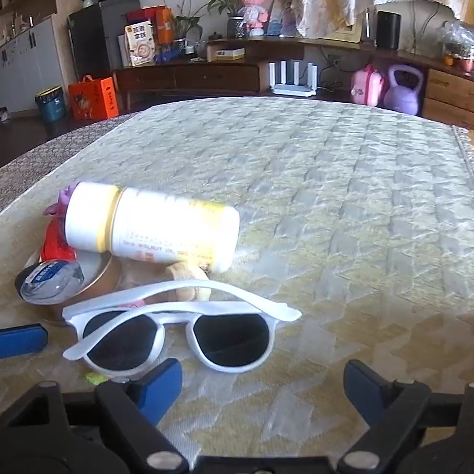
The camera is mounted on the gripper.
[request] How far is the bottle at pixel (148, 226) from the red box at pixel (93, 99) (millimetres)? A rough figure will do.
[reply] Roughly 2404mm.
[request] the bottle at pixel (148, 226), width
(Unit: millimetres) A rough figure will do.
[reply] Roughly 41mm.
